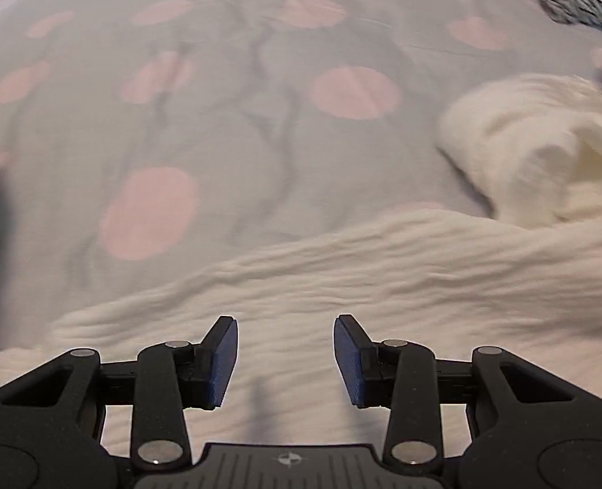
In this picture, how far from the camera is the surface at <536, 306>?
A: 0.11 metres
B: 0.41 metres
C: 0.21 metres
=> C: 0.21 metres
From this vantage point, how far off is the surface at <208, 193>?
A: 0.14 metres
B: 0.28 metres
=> B: 0.28 metres
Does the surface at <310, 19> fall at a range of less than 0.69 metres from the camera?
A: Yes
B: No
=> A: Yes
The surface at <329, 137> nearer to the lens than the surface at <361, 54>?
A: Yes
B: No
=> A: Yes
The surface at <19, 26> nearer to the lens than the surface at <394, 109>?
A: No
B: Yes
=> A: No
